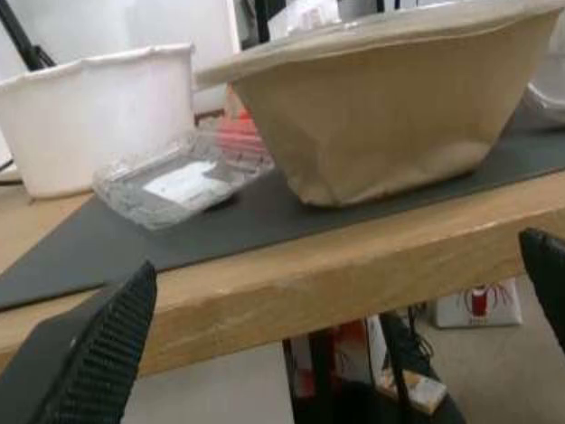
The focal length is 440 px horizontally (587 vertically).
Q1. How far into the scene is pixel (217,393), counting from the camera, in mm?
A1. 915mm

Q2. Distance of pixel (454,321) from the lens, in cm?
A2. 153.6cm

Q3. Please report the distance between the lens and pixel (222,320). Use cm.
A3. 17.2cm

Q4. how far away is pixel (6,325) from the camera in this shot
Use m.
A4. 0.183m

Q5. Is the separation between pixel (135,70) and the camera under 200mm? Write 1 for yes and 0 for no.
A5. 0

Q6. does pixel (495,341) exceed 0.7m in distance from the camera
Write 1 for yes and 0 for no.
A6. 1

